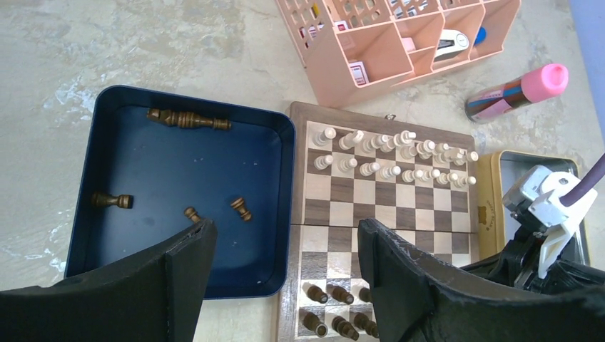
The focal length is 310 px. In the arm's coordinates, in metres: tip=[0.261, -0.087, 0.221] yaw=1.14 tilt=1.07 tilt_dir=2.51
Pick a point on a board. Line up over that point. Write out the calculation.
Board: at (427, 209)
Where the gripper would land: (235, 231)
Error right in the picture ≈ 0.246 m
Error up in the picture ≈ 0.029 m
Picture right, in the arm's axes = (cos(yaw), sin(yaw)) = (cos(1.14), sin(1.14)) = (0.418, 0.909)
Picture up, in the arm's axes = (-sin(yaw), cos(yaw)) = (-0.909, 0.418)
Move = error right × picture right + error up × picture up = 0.246 × (0.418, 0.909) + 0.029 × (-0.909, 0.418) = (0.076, 0.236) m
New position = tip + move = (0.261, -0.087) + (0.076, 0.236) = (0.337, 0.149) m
Length of the move = √(0.076² + 0.236²) = 0.248 m
Lined up to begin with (within 0.02 m)? 0.248 ≥ 0.02, so no
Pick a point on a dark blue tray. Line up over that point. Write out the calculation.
Dark blue tray: at (181, 167)
Where the gripper would land: (235, 231)
Error right in the picture ≈ -0.060 m
Error up in the picture ≈ 0.067 m
Picture right, in the arm's axes = (cos(yaw), sin(yaw)) = (cos(1.14), sin(1.14)) = (0.418, 0.909)
Picture up, in the arm's axes = (-sin(yaw), cos(yaw)) = (-0.909, 0.418)
Move = error right × picture right + error up × picture up = -0.060 × (0.418, 0.909) + 0.067 × (-0.909, 0.418) = (-0.086, -0.027) m
New position = tip + move = (0.261, -0.087) + (-0.086, -0.027) = (0.175, -0.114) m
Length of the move = √((-0.086)² + (-0.027)²) = 0.090 m
Lined up to begin with (within 0.02 m)? 0.090 ≥ 0.02, so no
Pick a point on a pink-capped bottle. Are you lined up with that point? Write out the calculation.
Pink-capped bottle: at (541, 85)
Where the gripper would land: (235, 231)
Error right in the picture ≈ 0.355 m
Error up in the picture ≈ 0.183 m
Picture right, in the arm's axes = (cos(yaw), sin(yaw)) = (cos(1.14), sin(1.14)) = (0.418, 0.909)
Picture up, in the arm's axes = (-sin(yaw), cos(yaw)) = (-0.909, 0.418)
Move = error right × picture right + error up × picture up = 0.355 × (0.418, 0.909) + 0.183 × (-0.909, 0.418) = (-0.018, 0.399) m
New position = tip + move = (0.261, -0.087) + (-0.018, 0.399) = (0.243, 0.312) m
Length of the move = √((-0.018)² + 0.399²) = 0.399 m
Lined up (within 0.02 m)? 0.399 ≥ 0.02, so no
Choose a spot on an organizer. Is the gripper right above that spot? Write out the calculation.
Organizer: at (383, 21)
Where the gripper would land: (235, 231)
Error right in the picture ≈ 0.147 m
Error up in the picture ≈ 0.243 m
Picture right, in the arm's axes = (cos(yaw), sin(yaw)) = (cos(1.14), sin(1.14)) = (0.418, 0.909)
Picture up, in the arm's axes = (-sin(yaw), cos(yaw)) = (-0.909, 0.418)
Move = error right × picture right + error up × picture up = 0.147 × (0.418, 0.909) + 0.243 × (-0.909, 0.418) = (-0.159, 0.235) m
New position = tip + move = (0.261, -0.087) + (-0.159, 0.235) = (0.102, 0.148) m
Length of the move = √((-0.159)² + 0.235²) = 0.284 m
Lined up (within 0.02 m)? 0.284 ≥ 0.02, so no
